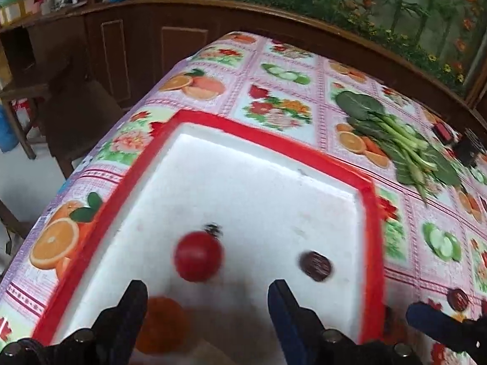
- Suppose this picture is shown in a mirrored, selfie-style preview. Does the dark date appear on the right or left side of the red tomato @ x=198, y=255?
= left
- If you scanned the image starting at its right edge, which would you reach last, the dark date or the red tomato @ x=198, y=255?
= the red tomato
